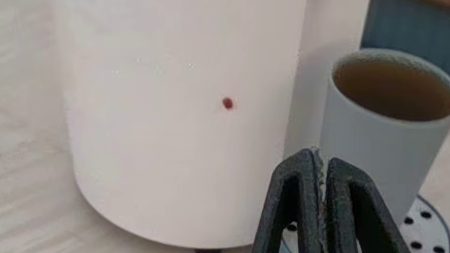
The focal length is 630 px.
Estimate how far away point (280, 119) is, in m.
0.38
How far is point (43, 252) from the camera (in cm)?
44.3
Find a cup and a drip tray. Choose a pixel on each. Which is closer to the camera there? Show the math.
Cup: pixel (391, 97), depth ~ 38.3 cm
Drip tray: pixel (424, 228), depth ~ 42.8 cm
Depths: 38.3 < 42.8
Closer to the camera: cup
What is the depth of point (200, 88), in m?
0.35
